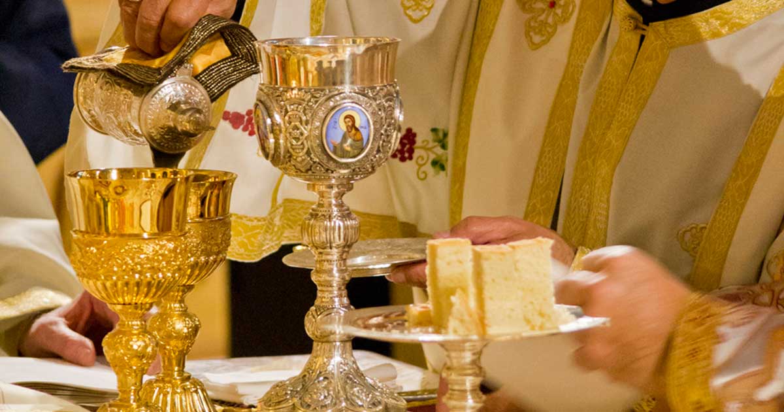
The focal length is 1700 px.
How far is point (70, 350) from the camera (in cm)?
176.5
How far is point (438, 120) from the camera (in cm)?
215.3
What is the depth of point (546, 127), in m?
1.99
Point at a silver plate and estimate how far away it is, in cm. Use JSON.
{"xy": [400, 333], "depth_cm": 118.6}
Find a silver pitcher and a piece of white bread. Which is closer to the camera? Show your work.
Silver pitcher: at (146, 110), depth: about 147.2 cm
Piece of white bread: at (490, 286), depth: about 119.7 cm
Comparison: 119.7 < 147.2
Closer: piece of white bread
